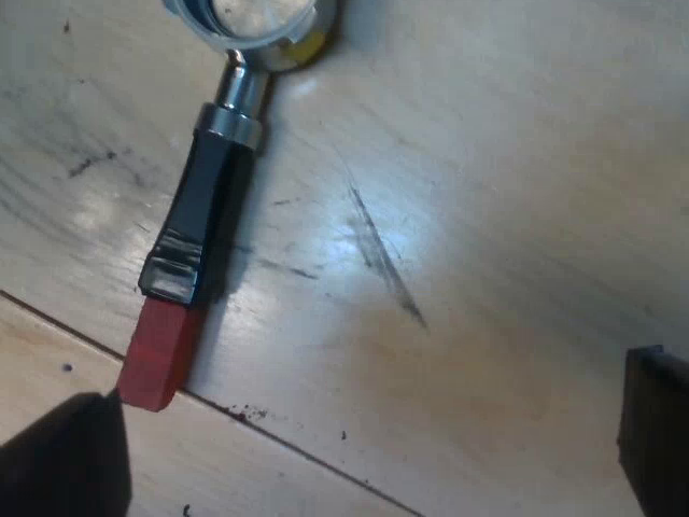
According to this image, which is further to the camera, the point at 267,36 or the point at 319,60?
the point at 319,60

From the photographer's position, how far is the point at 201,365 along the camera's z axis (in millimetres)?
294

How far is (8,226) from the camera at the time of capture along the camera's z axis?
30.5 centimetres

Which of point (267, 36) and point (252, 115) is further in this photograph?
point (252, 115)

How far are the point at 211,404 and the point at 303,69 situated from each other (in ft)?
0.50

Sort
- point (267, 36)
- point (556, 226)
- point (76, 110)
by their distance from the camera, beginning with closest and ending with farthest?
point (267, 36)
point (556, 226)
point (76, 110)

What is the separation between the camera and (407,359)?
0.28 meters

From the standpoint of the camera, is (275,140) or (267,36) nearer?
(267,36)

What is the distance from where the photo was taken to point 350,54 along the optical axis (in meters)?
0.28

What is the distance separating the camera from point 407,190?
0.907 ft

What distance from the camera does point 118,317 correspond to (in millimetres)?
299

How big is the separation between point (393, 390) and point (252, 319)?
69 mm

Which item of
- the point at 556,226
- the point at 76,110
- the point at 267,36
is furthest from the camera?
the point at 76,110

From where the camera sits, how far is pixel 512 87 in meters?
0.27

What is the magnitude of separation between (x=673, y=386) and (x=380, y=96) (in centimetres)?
20.7

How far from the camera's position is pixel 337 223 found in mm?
281

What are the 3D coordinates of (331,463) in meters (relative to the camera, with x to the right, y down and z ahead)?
(-0.010, 0.084, 0.288)

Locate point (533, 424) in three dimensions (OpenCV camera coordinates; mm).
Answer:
(74, 64, 275)

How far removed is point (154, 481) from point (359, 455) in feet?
0.31

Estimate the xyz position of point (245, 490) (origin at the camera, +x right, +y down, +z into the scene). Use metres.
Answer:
(-0.048, 0.098, 0.295)

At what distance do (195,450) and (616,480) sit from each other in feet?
0.59

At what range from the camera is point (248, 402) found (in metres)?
0.29

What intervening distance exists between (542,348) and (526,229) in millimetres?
49
